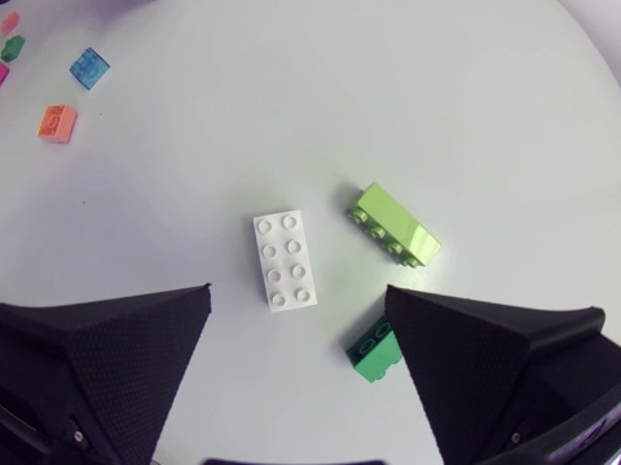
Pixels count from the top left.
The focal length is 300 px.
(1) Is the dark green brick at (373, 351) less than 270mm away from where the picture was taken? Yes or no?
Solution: Yes.
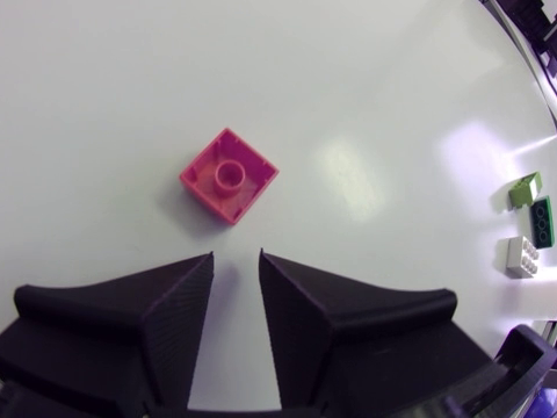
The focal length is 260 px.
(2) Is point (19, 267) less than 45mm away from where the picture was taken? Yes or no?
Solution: No.
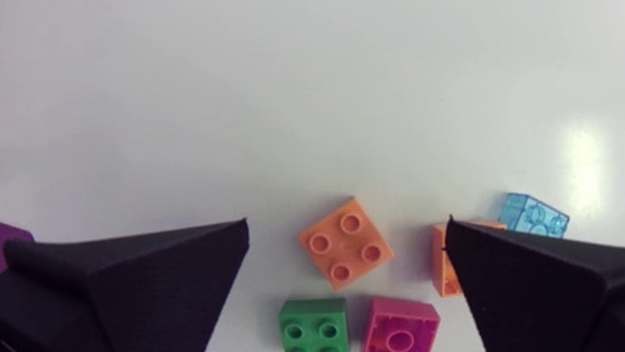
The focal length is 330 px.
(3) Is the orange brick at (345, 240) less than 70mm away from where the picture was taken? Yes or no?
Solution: No.
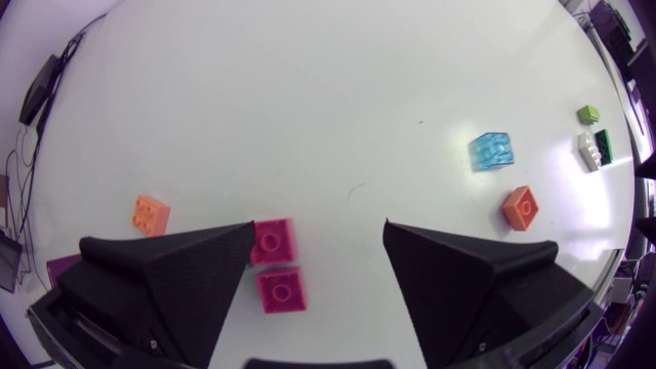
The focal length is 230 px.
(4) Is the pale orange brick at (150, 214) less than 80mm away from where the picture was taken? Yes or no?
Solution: No.
